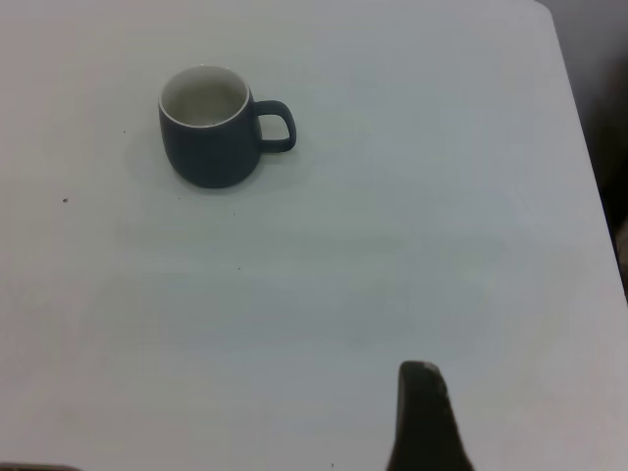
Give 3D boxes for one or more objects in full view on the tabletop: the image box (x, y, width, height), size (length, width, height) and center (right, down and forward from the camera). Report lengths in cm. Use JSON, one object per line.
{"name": "dark gray mug", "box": [159, 65, 137, 123], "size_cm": [11.2, 8.9, 8.1], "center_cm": [-8.3, -9.7, 55.7]}

